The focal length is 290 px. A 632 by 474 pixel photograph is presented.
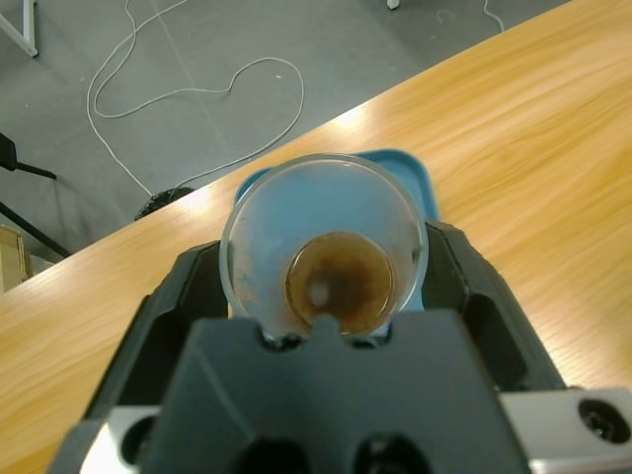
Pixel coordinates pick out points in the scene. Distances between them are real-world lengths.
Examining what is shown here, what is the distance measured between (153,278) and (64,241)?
139.0cm

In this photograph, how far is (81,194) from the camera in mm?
1325

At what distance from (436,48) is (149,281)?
1.566 meters

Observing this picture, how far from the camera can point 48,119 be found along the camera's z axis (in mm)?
1528

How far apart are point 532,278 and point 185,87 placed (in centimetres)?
170.9

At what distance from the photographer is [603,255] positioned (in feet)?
0.717

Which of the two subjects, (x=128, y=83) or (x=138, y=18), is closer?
(x=128, y=83)

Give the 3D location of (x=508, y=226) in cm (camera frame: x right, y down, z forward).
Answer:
(14.9, -2.4, 23.6)

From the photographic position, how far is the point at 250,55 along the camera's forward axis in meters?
1.455

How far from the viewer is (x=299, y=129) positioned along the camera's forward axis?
49.12 inches

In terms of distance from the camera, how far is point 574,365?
0.198m

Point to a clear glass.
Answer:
(325, 242)

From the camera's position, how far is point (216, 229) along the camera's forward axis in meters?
0.271

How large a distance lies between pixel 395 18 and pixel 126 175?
4.819ft

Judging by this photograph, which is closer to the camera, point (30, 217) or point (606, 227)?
point (606, 227)

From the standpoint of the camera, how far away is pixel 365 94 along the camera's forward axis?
1.265 meters

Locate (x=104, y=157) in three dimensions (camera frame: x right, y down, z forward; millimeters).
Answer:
(-1028, -464, 1372)
